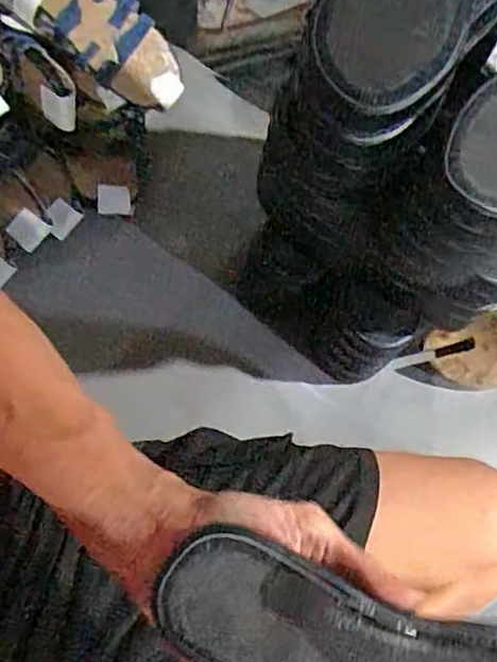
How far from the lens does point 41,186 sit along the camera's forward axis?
73.7cm

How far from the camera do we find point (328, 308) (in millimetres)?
712

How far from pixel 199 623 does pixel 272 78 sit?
70.1 centimetres

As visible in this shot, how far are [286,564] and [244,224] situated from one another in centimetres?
53.2

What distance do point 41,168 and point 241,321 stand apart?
268mm

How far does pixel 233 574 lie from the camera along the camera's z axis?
280 millimetres

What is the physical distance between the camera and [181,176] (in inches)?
30.22

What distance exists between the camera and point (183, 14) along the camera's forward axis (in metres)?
0.851

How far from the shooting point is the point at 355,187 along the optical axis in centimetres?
71.3

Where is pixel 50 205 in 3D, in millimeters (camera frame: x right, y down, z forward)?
(-215, -131, 741)

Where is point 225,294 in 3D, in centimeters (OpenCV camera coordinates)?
(-2.5, -3.7, 74.8)

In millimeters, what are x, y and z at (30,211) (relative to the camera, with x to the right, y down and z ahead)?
(-234, -123, 731)

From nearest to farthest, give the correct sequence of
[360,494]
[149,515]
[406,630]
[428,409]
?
[406,630] < [149,515] < [360,494] < [428,409]

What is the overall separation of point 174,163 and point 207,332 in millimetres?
195

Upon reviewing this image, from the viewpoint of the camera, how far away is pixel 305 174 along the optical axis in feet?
2.442

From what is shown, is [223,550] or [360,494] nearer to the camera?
[223,550]

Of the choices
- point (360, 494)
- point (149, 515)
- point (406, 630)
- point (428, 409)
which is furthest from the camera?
point (428, 409)

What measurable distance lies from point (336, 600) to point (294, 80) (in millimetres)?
686

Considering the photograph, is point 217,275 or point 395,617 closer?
point 395,617

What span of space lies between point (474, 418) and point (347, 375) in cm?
14.7

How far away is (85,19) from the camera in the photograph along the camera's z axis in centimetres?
72.7

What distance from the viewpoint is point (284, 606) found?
10.97 inches

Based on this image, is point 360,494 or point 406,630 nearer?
point 406,630
